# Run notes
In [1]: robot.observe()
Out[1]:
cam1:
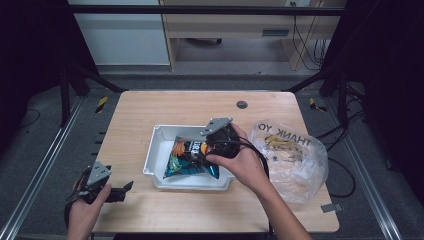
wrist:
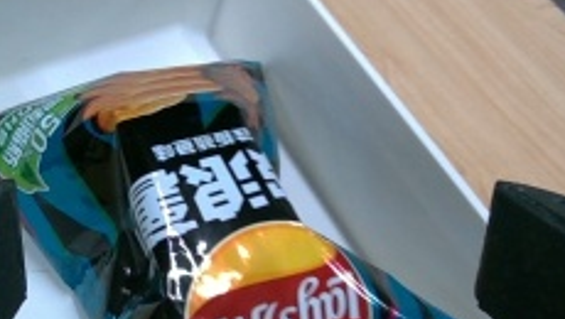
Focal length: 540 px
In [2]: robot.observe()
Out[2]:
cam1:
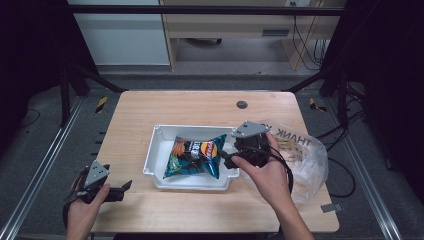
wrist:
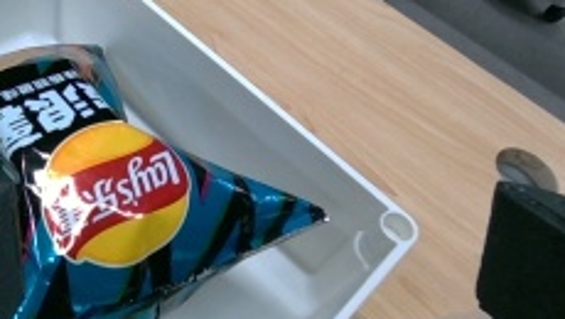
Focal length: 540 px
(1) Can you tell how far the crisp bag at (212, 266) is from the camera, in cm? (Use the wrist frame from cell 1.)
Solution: 14.6 cm
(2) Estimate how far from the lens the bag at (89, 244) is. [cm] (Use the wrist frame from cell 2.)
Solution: 18.3 cm
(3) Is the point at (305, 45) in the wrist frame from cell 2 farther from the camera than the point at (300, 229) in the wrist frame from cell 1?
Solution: yes
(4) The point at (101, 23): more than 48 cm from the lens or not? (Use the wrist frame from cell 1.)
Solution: no
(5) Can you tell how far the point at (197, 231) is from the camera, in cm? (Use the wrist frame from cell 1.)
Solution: 15.0 cm
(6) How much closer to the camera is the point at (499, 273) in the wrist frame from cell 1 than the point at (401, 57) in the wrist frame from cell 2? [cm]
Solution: 38.4 cm
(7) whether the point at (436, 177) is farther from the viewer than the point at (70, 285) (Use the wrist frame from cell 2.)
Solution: yes
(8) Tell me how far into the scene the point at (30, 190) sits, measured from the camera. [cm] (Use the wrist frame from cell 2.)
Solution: 17.9 cm
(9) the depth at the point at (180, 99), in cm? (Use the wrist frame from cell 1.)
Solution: 18.4 cm
